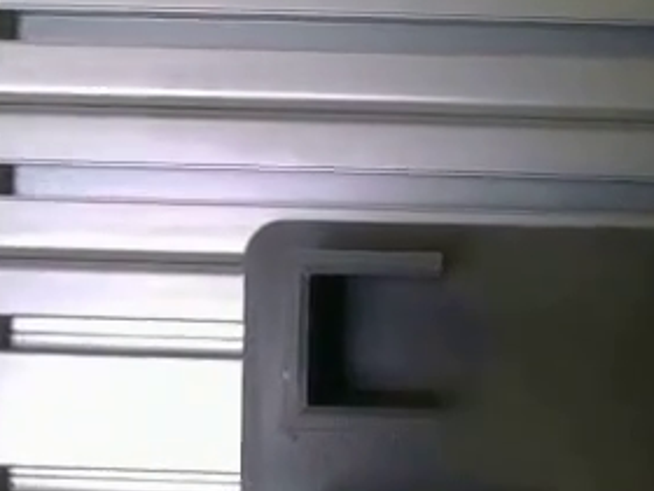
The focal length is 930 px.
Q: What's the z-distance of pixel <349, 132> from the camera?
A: 0.242m
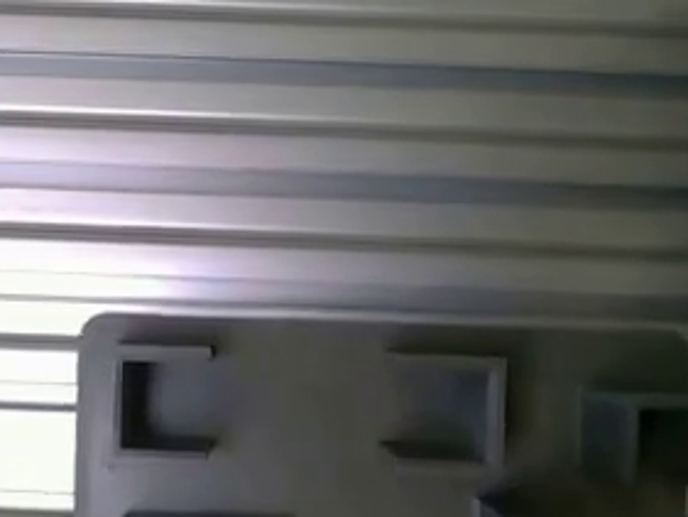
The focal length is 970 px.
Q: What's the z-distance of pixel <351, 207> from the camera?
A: 0.354m
